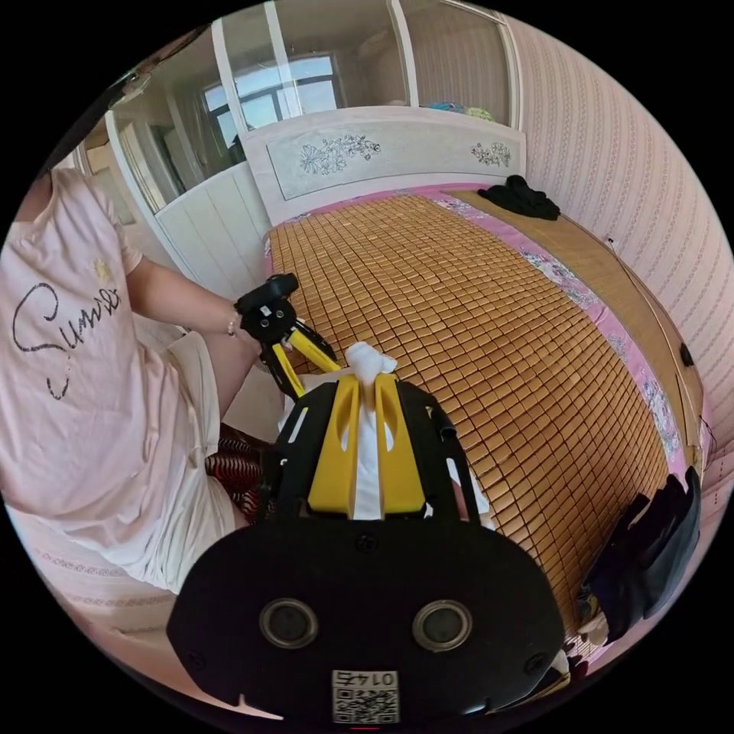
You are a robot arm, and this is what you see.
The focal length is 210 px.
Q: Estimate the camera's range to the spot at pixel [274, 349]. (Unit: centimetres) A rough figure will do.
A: The camera is 25 cm from the spot at pixel [274, 349].
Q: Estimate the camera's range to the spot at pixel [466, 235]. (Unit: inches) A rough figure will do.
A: Somewhere near 22 in.
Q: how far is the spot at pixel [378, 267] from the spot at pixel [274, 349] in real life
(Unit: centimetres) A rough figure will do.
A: Roughly 39 cm.
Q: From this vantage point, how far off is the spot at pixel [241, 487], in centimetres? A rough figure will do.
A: About 34 cm.
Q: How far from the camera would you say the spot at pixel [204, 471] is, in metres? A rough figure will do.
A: 0.26 m from the camera.
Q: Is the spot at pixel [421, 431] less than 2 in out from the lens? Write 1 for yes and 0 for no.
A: 0
